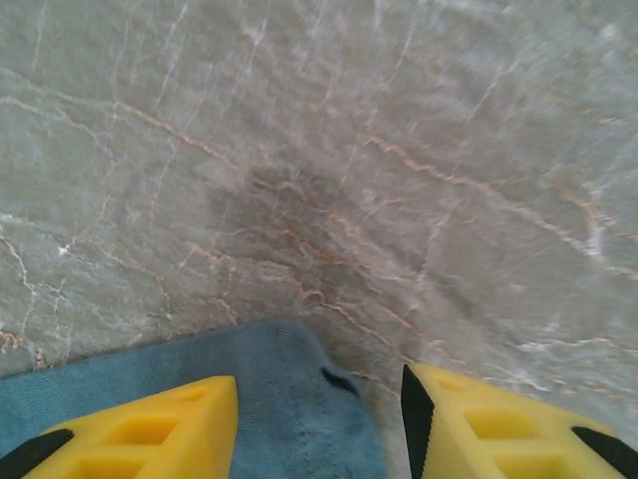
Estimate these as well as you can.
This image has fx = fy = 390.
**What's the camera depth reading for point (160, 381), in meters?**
I'd say 0.096 m.

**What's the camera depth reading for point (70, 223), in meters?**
I'd say 0.092 m.

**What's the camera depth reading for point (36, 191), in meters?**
I'd say 0.090 m.

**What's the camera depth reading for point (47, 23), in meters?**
I'd say 0.088 m.

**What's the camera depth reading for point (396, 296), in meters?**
I'd say 0.102 m.

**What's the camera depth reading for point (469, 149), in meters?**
I'd say 0.101 m.

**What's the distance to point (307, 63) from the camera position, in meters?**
Maybe 0.095 m.

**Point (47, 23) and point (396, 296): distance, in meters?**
That's roughly 0.105 m.

